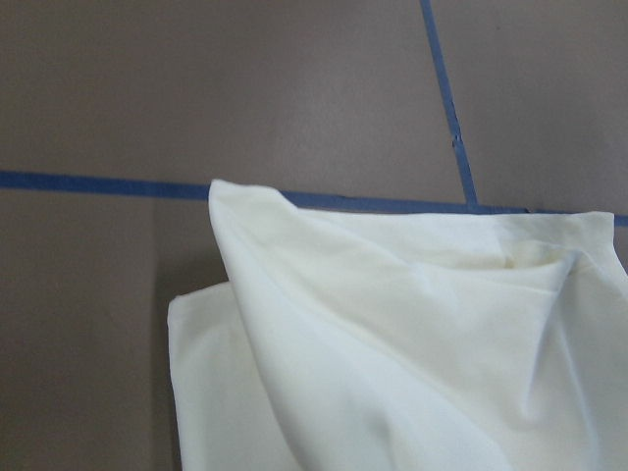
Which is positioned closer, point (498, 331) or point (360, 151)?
point (498, 331)

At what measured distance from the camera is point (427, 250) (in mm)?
282

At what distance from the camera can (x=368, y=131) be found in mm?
309

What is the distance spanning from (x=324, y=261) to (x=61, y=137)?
0.156 m

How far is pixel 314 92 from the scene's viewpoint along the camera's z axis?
0.305 metres

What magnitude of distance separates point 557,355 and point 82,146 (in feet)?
1.016

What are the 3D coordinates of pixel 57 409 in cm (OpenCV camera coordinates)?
(-11.3, 7.5, 20.0)

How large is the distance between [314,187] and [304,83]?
0.077 m

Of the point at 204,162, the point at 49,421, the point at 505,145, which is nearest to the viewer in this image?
the point at 49,421

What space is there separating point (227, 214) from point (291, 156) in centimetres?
6.5

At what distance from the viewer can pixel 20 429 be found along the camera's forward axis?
193mm

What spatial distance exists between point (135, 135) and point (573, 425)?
1.022 ft

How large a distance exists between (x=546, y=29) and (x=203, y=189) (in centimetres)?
37.7

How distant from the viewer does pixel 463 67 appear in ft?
1.228

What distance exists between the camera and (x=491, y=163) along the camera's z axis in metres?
0.344

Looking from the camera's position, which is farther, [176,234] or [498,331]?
[498,331]

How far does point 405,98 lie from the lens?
33.3 cm

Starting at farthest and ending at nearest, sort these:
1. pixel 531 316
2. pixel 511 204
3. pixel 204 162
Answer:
1. pixel 511 204
2. pixel 531 316
3. pixel 204 162

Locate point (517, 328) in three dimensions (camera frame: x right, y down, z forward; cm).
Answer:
(12.5, 5.5, 28.0)

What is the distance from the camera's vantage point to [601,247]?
0.343 m

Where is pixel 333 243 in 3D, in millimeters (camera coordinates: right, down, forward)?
(10, 3, 250)

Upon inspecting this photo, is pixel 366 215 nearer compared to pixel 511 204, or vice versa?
pixel 366 215

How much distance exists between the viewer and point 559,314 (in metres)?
0.304
